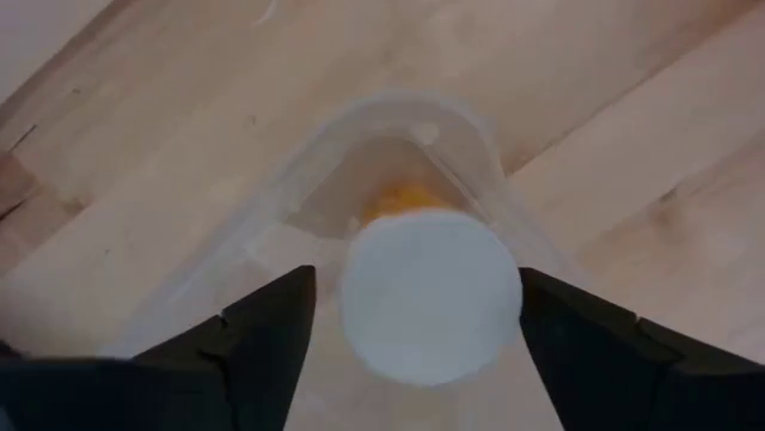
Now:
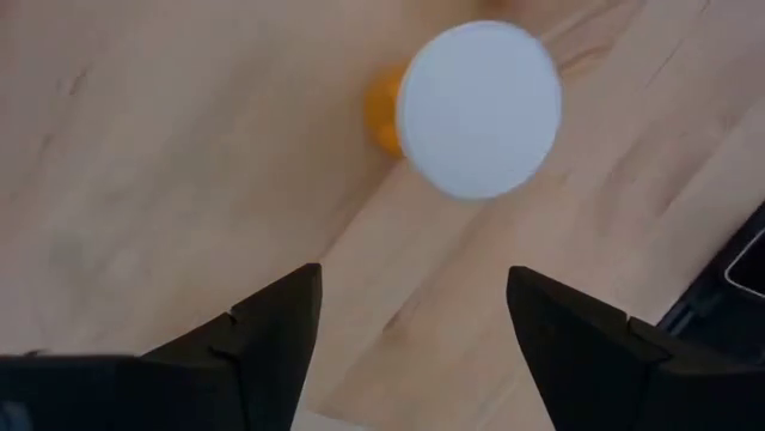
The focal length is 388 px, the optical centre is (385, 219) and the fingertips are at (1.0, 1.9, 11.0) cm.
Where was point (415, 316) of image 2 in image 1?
[692, 201]
